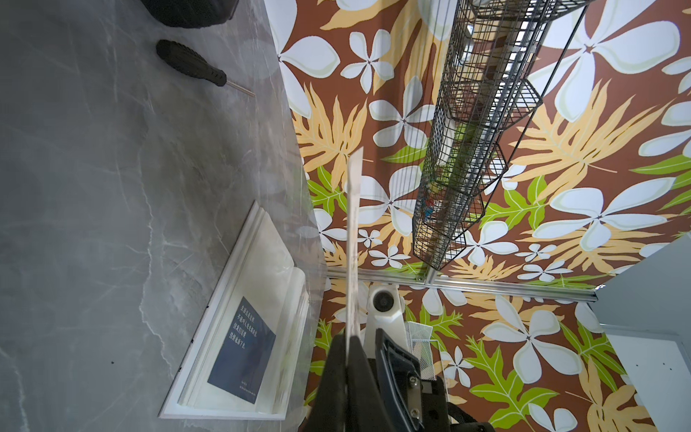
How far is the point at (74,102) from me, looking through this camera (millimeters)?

Around 145 millimeters

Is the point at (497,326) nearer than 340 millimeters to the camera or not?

No

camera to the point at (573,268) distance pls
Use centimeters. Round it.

Around 79 centimeters

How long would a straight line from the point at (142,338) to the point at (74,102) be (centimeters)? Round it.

Around 17 centimeters

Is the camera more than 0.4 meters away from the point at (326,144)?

Yes

